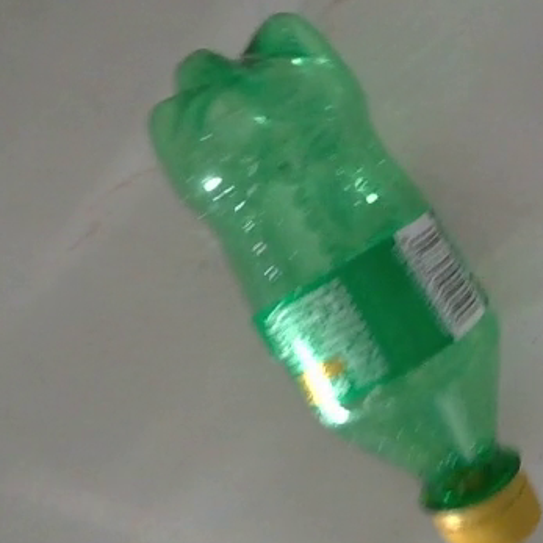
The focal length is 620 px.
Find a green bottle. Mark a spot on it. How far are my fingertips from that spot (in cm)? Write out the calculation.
Where the fingertips would meet: at (287, 485), depth: about 9.4 cm
Green bottle: at (370, 305), depth: about 15.2 cm
Ahead = object depth - fingertip depth = 15.2 - 9.4 = 5.8 cm
Right of the fingertips: about 2.1 cm
Down from the fingertips: about -2.4 cm
Total distance = sqrt(ahead^2 + right^2 + down^2) = sqrt(5.8^2 + 2.1^2 + (-2.4)^2) = 6.6 cm
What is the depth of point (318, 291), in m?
0.155
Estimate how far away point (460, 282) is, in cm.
16.2
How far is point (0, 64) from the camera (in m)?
0.227
